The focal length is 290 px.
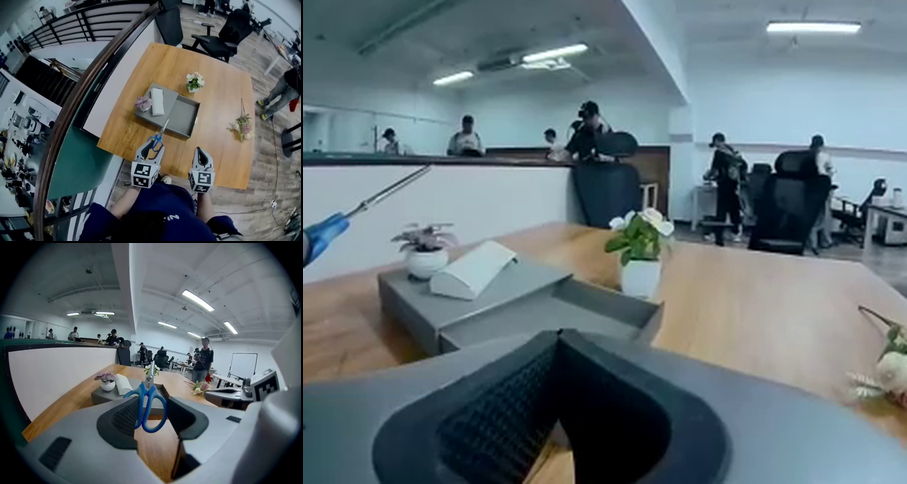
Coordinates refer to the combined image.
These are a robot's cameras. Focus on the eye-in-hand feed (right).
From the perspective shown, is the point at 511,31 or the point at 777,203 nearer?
the point at 777,203

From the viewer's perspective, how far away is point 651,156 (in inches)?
199.28

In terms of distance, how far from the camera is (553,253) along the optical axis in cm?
71.2

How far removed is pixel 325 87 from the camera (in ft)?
11.094

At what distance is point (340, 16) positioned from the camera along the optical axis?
2576 millimetres

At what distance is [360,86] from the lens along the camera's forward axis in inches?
154.77

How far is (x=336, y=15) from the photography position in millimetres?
2489

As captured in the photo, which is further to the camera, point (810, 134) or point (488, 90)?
point (488, 90)

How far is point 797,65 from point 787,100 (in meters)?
0.611

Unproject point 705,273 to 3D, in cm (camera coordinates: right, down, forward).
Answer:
(21.8, 7.0, 64.2)

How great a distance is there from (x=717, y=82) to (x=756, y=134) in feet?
3.512

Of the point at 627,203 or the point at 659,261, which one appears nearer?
the point at 659,261

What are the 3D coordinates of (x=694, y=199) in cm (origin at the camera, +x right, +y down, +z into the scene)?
(148.5, -67.7, 481.5)

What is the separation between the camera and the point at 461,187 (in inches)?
25.70

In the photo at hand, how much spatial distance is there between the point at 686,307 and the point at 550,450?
12.63 inches

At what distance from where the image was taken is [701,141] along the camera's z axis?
4668mm

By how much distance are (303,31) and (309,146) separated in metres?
2.113
